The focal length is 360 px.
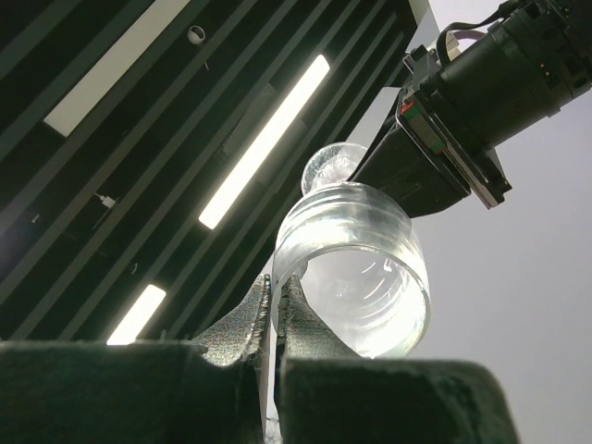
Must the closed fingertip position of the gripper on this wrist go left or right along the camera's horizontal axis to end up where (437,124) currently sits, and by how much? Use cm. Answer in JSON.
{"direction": "right", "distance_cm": 7.9}

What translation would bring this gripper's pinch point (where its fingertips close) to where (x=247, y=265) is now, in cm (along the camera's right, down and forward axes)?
(-30.3, 20.7, 195.8)

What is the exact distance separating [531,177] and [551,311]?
0.990ft

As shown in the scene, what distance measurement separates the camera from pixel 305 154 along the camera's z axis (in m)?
2.26

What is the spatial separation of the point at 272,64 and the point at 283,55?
92 millimetres

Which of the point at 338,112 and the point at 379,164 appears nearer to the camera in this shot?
the point at 379,164

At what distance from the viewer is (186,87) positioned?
1695 mm

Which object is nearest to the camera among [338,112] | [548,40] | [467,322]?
[548,40]

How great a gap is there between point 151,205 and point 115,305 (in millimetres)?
507

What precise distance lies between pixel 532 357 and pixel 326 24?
2.17 meters

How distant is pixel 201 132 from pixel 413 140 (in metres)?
1.75

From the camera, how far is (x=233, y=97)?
187.2 centimetres

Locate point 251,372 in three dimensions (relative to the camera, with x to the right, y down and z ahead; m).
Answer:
(-0.008, 0.025, 0.061)

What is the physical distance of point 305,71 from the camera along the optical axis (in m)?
2.11

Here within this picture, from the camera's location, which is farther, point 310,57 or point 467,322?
point 310,57

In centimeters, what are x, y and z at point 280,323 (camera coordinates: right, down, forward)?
(-0.5, 2.6, 9.5)

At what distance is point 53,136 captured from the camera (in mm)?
1357

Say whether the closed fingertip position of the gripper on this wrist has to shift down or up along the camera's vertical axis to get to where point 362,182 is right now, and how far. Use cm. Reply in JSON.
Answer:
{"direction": "up", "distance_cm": 5.0}

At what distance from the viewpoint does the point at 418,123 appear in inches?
7.35

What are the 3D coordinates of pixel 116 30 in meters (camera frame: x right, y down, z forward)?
(-0.724, -0.762, 1.395)

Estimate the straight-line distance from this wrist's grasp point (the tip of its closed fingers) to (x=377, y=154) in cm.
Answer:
10.0

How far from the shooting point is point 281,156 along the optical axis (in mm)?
2204

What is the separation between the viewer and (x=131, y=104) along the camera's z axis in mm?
1543

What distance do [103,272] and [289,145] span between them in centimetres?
124.7

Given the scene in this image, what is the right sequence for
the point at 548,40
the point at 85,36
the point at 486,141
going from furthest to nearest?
the point at 85,36 → the point at 486,141 → the point at 548,40

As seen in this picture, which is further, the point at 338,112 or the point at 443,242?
the point at 338,112

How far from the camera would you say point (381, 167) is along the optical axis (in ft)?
0.68
